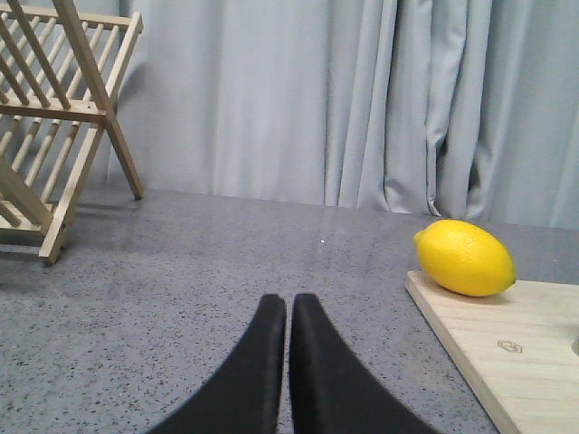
To put the yellow lemon dead centre, is aiming the camera a bit more to the left the correct fix?
=> no
Is the pixel column number of the yellow lemon lower than that of the image's centre column?
=> no
